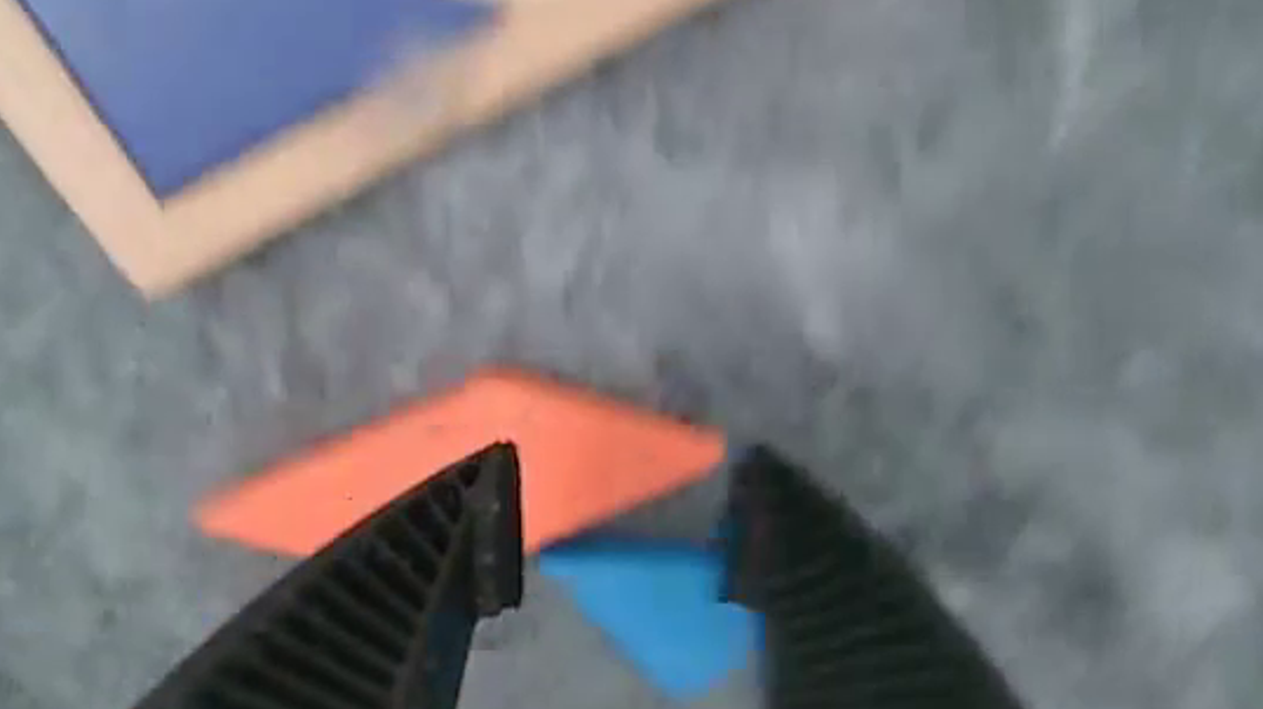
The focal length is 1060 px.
How wide is the small light blue triangle at pixel (660, 611), so I know how far to open the claw, in centimetres? A rough figure will do. -> 2 cm
